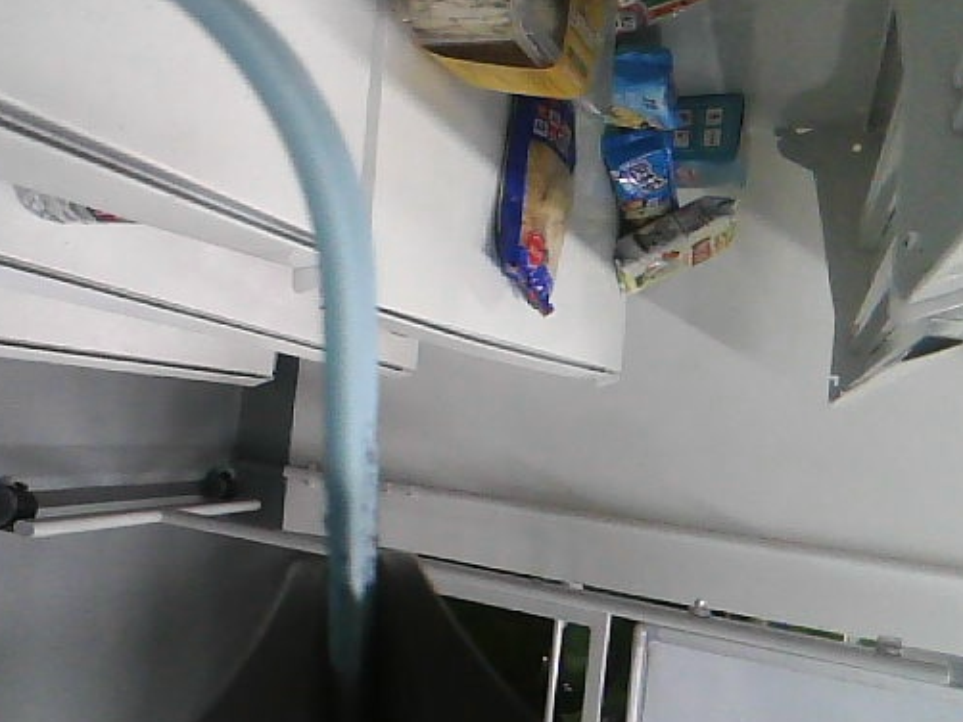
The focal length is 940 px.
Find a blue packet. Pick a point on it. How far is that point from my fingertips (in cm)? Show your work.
Where the fingertips would meet: at (351, 622), depth ≈ 12.0 cm
Blue packet: at (637, 158), depth ≈ 109.4 cm
Forward = object depth - fingertip depth = 109.4 - 12.0 = 97.4 cm
Right of the fingertips ≈ 33.2 cm
Down from the fingertips ≈ -29.3 cm
Distance = √(forward² + right² + down²) = √(97.4² + 33.2² + (-29.3)²) = 107.0 cm
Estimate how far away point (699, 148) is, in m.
1.173
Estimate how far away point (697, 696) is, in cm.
112.1
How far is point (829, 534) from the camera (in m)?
1.356
